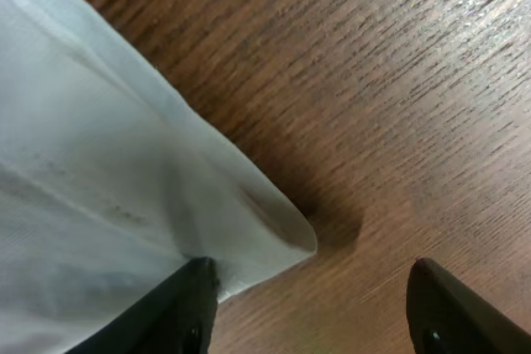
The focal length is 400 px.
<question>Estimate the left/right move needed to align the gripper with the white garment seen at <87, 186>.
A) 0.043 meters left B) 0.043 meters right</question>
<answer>A</answer>
